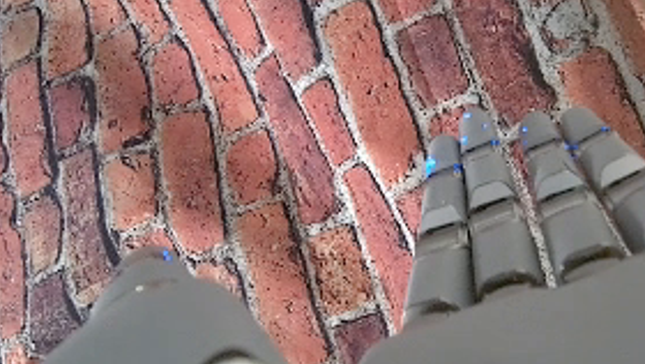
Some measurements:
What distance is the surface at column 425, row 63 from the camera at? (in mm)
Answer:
about 531 millimetres
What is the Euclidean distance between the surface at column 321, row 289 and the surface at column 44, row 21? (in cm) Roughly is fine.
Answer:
about 57 centimetres
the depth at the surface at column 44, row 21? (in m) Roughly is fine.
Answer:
about 0.85 metres
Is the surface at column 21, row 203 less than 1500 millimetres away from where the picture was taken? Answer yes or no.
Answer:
yes
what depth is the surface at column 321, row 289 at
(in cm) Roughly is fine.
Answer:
about 60 centimetres
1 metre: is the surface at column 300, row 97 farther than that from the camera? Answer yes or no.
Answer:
no
